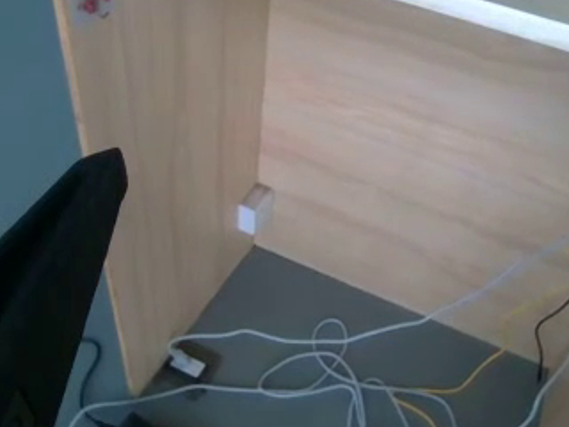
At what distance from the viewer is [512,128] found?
1039mm

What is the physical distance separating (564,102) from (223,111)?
0.596 meters

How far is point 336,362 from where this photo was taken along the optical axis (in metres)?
1.339

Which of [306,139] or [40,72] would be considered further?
[40,72]

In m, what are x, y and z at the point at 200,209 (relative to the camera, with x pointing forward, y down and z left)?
(1.118, -0.007, 0.154)

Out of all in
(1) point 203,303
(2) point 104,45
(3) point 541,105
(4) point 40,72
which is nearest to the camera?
(2) point 104,45

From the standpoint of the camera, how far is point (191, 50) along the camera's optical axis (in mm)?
822

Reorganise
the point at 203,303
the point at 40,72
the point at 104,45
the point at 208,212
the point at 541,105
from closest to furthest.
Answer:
the point at 104,45
the point at 541,105
the point at 208,212
the point at 203,303
the point at 40,72

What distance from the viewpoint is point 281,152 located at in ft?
4.164

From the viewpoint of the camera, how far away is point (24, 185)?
1622 mm

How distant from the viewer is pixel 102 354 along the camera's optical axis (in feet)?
4.421

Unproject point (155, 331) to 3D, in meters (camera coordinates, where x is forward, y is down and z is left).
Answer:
(1.194, 0.240, 0.252)

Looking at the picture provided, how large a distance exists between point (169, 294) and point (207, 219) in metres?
0.165

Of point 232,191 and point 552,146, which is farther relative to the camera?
point 232,191

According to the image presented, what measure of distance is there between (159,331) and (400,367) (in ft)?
1.804

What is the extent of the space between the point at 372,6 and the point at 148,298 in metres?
0.656

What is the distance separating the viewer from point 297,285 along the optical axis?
1466 millimetres

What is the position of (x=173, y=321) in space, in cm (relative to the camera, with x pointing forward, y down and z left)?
(126.3, 23.1, 22.9)

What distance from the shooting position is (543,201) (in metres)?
1.106

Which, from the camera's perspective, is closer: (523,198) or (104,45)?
(104,45)

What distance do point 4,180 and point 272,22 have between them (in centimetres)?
98.2

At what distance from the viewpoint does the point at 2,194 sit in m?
1.621

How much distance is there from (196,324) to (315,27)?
74.3 centimetres
